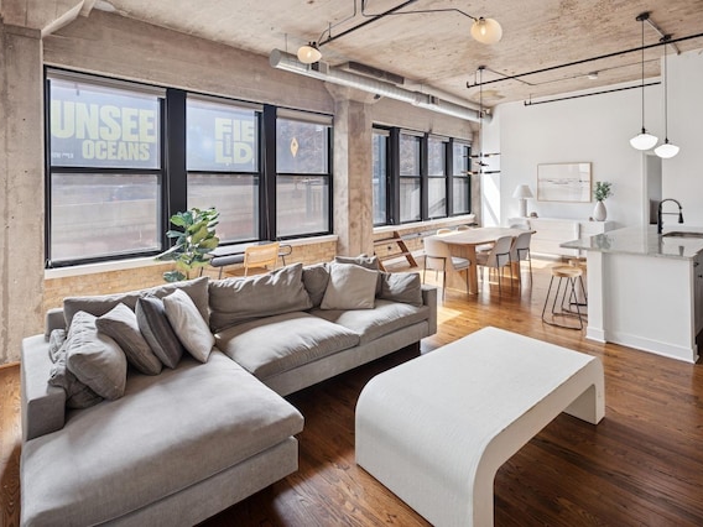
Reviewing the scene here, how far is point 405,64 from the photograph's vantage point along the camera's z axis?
663cm

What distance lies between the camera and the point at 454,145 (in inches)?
408

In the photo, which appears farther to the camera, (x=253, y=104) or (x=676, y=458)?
(x=253, y=104)

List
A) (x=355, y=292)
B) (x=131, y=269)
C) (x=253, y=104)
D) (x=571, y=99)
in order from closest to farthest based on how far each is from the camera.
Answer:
(x=355, y=292) < (x=131, y=269) < (x=253, y=104) < (x=571, y=99)

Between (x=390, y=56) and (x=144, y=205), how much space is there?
3808 mm

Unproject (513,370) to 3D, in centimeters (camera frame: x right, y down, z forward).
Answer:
(90, 60, 247)

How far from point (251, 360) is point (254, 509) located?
931mm

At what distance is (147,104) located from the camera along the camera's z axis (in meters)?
5.22

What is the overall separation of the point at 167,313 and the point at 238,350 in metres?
0.51

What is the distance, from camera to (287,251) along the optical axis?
6586mm

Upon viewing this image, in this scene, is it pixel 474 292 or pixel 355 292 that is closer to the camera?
pixel 355 292

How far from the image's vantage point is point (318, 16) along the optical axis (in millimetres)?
4765

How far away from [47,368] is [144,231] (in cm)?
314

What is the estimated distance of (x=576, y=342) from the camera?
13.8 ft

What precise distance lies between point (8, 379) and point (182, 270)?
6.88 ft

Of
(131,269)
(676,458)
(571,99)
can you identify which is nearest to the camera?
(676,458)

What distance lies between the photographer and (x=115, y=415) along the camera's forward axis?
6.83 feet

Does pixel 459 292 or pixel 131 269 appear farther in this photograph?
pixel 459 292

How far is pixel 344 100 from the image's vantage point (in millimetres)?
7007

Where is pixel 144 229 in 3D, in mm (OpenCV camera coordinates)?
(-2448, -403, 5319)

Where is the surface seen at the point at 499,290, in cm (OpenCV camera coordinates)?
(212, 38, 633)

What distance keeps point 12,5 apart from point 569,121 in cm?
883

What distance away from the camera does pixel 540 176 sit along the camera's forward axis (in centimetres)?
938
